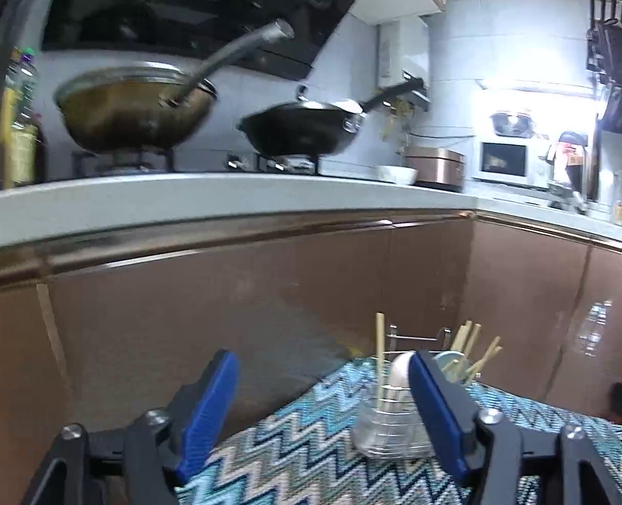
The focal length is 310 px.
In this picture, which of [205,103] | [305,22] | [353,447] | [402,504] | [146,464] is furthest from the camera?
[305,22]

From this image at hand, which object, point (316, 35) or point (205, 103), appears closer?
point (205, 103)

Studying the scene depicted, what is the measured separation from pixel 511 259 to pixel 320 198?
855mm

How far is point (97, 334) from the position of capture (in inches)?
9.89

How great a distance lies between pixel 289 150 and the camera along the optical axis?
29.02 inches

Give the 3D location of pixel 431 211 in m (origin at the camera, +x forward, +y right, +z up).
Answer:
(0.739, 0.301, 0.105)

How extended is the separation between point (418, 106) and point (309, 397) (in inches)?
66.42

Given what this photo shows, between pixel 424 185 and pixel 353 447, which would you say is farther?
pixel 424 185

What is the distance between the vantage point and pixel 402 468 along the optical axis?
0.322 metres

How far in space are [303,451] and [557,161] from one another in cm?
156.2

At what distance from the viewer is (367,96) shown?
1.355 meters

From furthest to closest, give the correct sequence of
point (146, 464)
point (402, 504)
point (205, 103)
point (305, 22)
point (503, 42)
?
point (503, 42) > point (305, 22) > point (205, 103) > point (402, 504) > point (146, 464)

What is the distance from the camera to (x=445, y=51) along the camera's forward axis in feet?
4.758

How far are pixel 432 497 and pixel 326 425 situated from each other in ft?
0.622

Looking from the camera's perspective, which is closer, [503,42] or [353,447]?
[353,447]

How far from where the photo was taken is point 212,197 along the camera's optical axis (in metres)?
0.317

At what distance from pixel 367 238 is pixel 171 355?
1.223 ft

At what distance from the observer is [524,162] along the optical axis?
1.241m

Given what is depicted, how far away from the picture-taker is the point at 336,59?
1.178 m

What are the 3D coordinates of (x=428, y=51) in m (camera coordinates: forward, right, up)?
(1.413, 0.645, 1.148)

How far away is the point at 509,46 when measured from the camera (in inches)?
46.77

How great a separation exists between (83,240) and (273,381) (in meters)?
0.332

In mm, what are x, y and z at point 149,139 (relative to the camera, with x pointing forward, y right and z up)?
(460, -275, 196)
